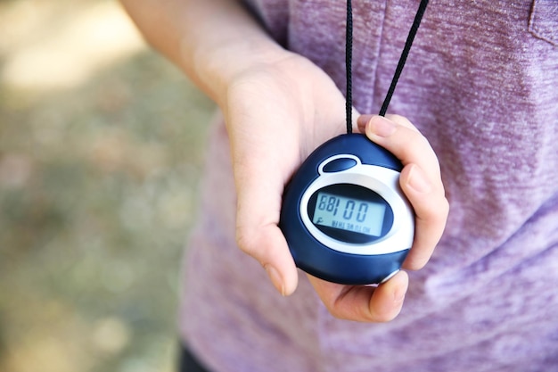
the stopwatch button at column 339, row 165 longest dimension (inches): 0.6
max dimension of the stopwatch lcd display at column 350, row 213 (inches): 1.5
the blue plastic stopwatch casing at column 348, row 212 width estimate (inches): 2.3
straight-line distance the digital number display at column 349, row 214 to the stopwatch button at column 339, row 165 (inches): 0.9
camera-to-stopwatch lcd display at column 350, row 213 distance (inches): 16.6
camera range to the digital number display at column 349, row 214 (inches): 16.6
